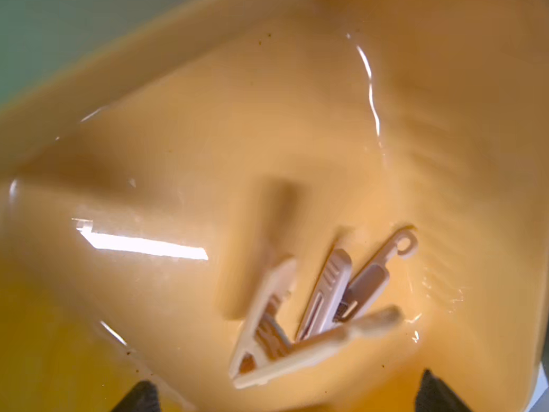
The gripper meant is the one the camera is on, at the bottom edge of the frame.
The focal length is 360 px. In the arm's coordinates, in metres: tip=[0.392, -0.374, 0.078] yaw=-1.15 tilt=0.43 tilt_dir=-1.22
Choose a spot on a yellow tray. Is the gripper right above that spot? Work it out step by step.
Yellow tray: pixel (354, 95)
Spot straight below the gripper: (228, 261)
Gap right in the picture ~ 0.052 m
Gap up in the picture ~ 0.058 m
Picture right, in the arm's axes = (cos(yaw), sin(yaw)) = (cos(-1.15), sin(-1.15)) = (0.408, -0.913)
Picture up, in the arm's axes = (-sin(yaw), cos(yaw)) = (0.913, 0.408)
Move = gap right * picture right + gap up * picture up = 0.052 * (0.408, -0.913) + 0.058 * (0.913, 0.408) = (0.074, -0.024) m
Target = tip + move = (0.392, -0.374) + (0.074, -0.024) = (0.466, -0.398) m
Distance to move = sqrt(0.074**2 + (-0.024)**2) = 0.078 m
Lined up (within 0.02 m)? 0.078 >= 0.02, so no
